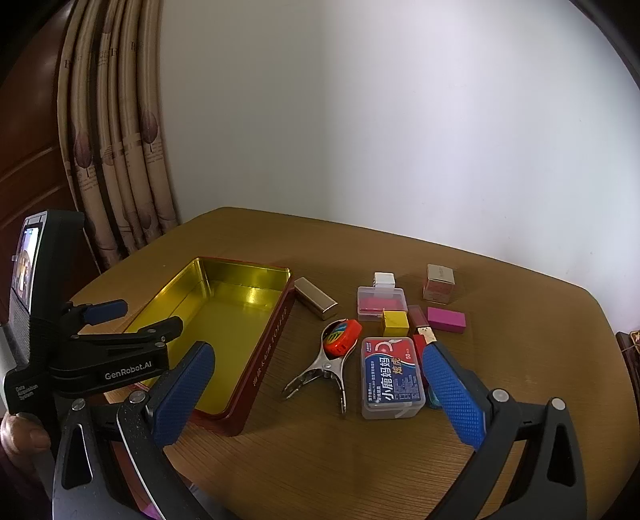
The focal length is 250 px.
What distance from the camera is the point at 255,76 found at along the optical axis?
494mm

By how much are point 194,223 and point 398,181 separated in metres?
0.593

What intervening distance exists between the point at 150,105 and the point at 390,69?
88.6cm

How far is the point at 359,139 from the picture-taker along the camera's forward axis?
1.599 feet

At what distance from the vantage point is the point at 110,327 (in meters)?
0.303

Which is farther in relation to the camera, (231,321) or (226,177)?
(226,177)

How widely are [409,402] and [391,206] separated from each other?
45.0 centimetres

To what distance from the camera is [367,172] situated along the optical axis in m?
0.524

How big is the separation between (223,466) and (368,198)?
571mm

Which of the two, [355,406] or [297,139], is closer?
[355,406]

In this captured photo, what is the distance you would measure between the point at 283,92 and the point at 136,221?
31.16 inches

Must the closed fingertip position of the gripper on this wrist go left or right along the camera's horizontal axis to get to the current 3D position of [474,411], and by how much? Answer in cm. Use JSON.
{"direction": "right", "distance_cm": 4.9}

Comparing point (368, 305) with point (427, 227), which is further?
point (427, 227)

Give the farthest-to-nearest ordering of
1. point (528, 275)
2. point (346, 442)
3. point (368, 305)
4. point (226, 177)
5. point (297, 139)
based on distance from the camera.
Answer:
point (226, 177), point (297, 139), point (528, 275), point (368, 305), point (346, 442)

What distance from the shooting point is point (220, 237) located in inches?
22.88

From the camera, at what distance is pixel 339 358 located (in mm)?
261

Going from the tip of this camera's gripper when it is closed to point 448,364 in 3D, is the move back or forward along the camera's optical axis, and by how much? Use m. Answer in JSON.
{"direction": "back", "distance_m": 0.046}

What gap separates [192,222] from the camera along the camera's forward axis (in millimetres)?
687

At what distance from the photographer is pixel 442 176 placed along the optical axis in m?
0.447

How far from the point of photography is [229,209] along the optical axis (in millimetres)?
774

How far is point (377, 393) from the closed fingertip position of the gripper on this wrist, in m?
0.125

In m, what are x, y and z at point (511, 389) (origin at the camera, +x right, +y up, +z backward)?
(0.242, -0.147, -0.209)

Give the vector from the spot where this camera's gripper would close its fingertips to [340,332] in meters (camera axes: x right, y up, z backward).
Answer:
(0.025, -0.033, -0.149)

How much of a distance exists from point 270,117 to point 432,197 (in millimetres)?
452

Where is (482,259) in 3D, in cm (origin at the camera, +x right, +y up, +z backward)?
(37.9, 2.9, -47.8)

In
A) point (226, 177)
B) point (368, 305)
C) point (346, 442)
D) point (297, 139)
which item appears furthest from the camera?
point (226, 177)

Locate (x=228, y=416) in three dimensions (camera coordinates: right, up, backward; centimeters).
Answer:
(-7.5, -12.2, -17.1)
